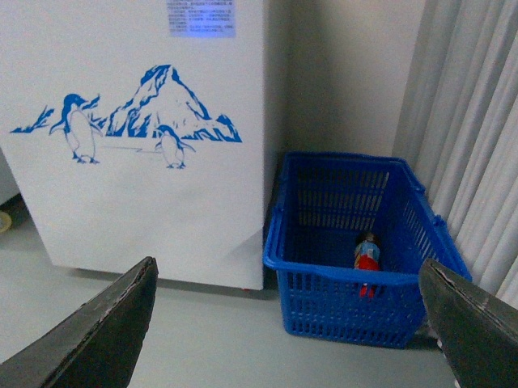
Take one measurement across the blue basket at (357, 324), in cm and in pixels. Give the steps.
Physical size ≈ 33.2 cm
Opposite edges: (265, 240), (462, 259)
Size in the image = √((462 - 265)² + (259 - 240)²) = 198 px
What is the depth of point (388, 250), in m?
0.832
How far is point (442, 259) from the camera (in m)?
0.552
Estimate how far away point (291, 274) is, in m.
0.613
